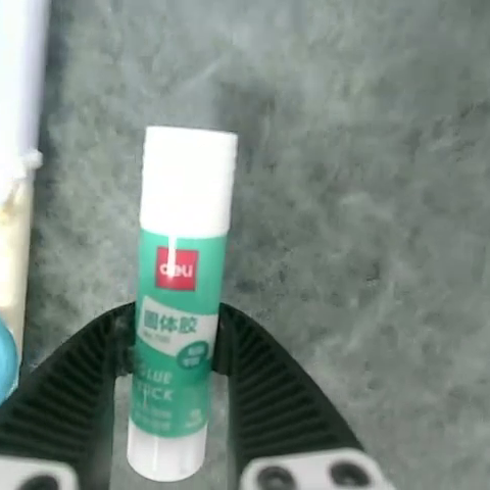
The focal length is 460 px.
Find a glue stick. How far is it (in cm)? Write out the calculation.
Position in the image: (177, 306)
Opposite edges: (135, 301), (219, 308)
Apparent size = sqrt((219 - 135)^2 + (308 - 301)^2) = 84 px
Physical size: about 2.2 cm
Distance from the camera = focal length * physical size / apparent size = 460 * 2.2 / 84 = 12.0 cm
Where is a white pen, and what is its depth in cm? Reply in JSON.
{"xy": [9, 153], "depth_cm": 12.8}
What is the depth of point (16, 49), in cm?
12.1
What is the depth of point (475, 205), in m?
0.149
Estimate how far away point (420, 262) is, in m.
0.152
